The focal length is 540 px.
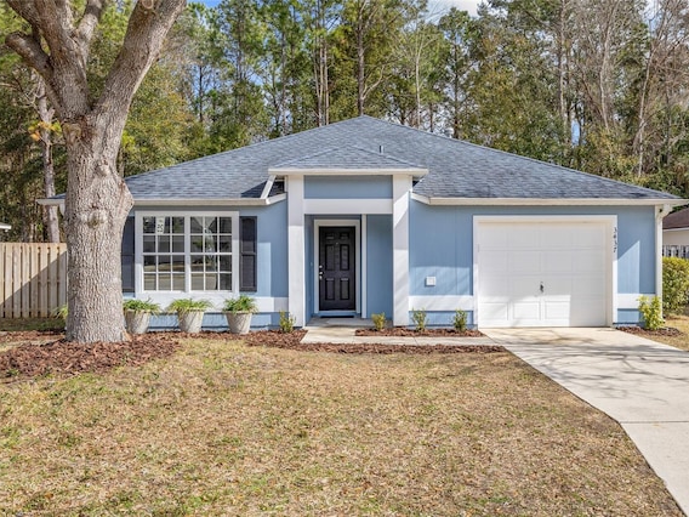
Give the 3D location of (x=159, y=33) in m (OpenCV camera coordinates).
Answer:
(-2.37, -2.89, 6.95)

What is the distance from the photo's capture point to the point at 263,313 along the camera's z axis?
34.4 ft

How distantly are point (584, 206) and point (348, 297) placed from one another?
17.9 feet

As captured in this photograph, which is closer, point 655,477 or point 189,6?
point 655,477

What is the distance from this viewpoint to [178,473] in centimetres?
394

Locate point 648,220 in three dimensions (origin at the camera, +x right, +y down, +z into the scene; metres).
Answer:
(6.07, -0.76, 10.55)

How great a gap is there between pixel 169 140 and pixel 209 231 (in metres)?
11.4

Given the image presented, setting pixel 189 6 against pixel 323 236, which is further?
pixel 189 6

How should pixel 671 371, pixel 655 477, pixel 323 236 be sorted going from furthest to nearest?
pixel 323 236
pixel 671 371
pixel 655 477

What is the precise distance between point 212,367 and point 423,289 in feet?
16.7

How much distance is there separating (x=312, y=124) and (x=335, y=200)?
17.1 meters

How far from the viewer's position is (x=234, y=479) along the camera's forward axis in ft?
12.6

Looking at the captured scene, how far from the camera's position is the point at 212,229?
1055cm

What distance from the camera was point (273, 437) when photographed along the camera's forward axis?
465 centimetres

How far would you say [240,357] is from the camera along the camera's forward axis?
7.10 metres

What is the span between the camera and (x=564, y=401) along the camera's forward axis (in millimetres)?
5708

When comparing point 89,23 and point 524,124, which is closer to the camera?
point 89,23

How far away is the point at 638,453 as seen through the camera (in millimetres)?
4285

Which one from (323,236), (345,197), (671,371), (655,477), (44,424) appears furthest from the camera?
(323,236)

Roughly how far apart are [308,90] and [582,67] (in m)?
12.8

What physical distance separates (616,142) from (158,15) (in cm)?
1943

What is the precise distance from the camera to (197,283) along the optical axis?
34.7 ft

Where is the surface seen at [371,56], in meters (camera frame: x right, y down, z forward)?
(1.36, -10.01, 26.55)
